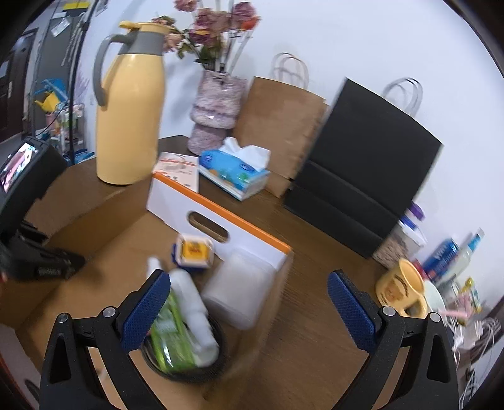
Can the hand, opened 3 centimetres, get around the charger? no
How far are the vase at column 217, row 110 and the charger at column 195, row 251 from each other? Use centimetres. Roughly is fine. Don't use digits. thirty-seven centimetres
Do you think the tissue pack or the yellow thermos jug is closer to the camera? the yellow thermos jug
